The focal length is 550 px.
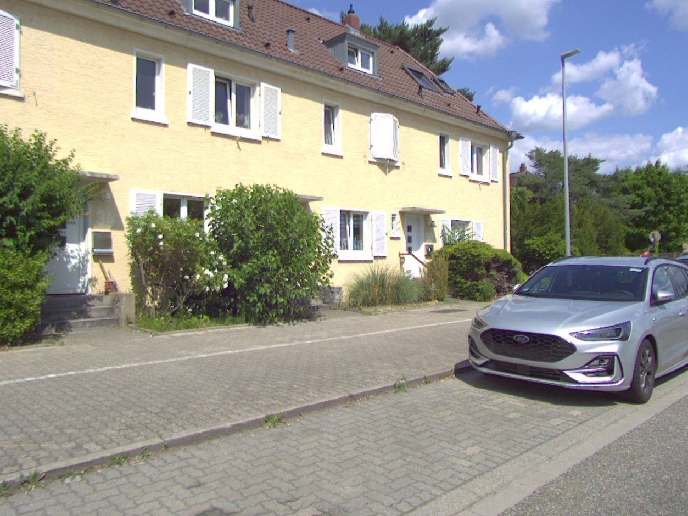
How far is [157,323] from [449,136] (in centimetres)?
1359

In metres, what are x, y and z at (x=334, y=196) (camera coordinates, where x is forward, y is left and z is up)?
(15.56, 0.28, 1.68)

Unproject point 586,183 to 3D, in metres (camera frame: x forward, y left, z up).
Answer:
(47.45, -19.97, 6.02)

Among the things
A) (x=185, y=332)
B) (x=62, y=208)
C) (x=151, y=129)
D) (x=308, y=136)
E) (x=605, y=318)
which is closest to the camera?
(x=605, y=318)

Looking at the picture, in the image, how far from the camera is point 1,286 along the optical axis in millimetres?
7222

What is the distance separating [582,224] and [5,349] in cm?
2624

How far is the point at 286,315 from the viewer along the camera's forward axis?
38.3 feet

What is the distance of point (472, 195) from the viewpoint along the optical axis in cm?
2071

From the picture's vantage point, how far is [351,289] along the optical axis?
1517 cm

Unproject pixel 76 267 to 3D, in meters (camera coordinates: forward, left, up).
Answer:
(10.53, 5.41, -0.19)

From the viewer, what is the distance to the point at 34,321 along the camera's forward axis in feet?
28.6

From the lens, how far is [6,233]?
8054 millimetres

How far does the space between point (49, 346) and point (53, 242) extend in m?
1.79

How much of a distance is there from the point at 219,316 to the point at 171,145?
405 cm

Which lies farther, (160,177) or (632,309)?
(160,177)

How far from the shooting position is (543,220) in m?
24.8

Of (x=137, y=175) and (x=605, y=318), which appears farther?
(x=137, y=175)

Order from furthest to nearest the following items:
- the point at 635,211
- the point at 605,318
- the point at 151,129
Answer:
the point at 635,211 > the point at 151,129 > the point at 605,318

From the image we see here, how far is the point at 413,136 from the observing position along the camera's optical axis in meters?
18.2

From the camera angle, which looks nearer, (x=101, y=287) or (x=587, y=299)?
(x=587, y=299)

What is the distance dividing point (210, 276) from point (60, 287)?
3.20m

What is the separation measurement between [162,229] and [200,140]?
131 inches

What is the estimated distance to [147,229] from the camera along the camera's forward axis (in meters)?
9.83
